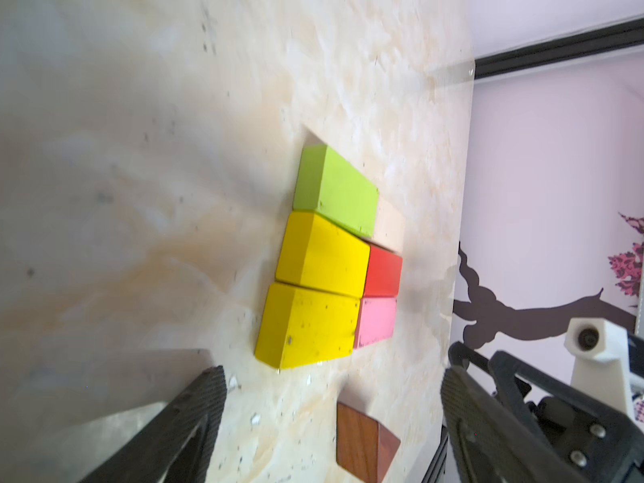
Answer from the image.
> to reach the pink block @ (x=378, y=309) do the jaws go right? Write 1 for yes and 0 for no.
1
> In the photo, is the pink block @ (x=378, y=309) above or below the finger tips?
above
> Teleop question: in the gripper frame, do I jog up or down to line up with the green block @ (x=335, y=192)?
up
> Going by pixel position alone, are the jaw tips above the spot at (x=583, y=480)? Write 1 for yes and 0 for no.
1
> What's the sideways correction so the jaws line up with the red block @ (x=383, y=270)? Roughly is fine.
right by 4 cm
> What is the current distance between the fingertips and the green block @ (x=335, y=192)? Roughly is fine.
~7 cm
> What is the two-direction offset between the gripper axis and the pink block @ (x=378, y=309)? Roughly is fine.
right by 3 cm / down by 4 cm
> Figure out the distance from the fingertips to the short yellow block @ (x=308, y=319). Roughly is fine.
~3 cm
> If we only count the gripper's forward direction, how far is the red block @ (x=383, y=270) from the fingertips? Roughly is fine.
~9 cm
